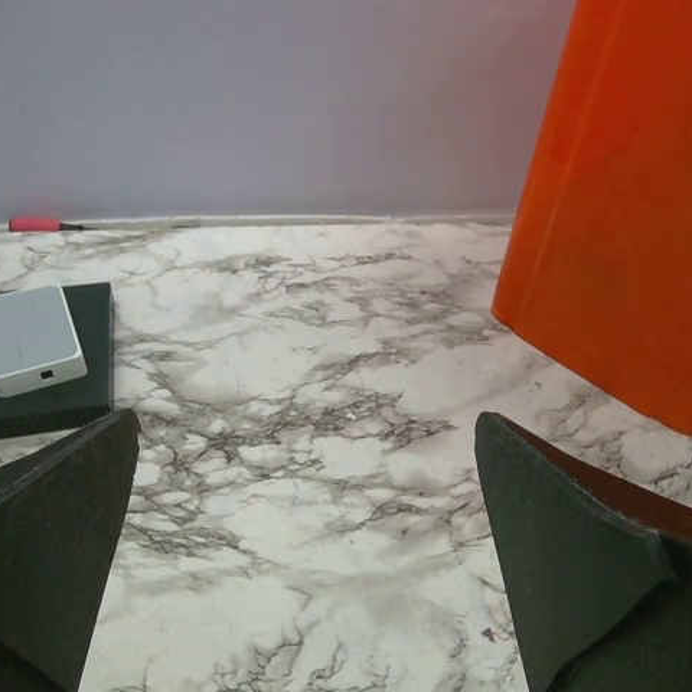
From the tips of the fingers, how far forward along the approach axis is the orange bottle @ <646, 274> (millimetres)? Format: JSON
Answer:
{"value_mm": 254}
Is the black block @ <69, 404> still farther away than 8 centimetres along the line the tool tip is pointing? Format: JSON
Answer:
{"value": true}
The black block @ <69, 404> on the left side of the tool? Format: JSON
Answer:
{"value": true}
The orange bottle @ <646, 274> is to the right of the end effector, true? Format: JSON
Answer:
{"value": true}
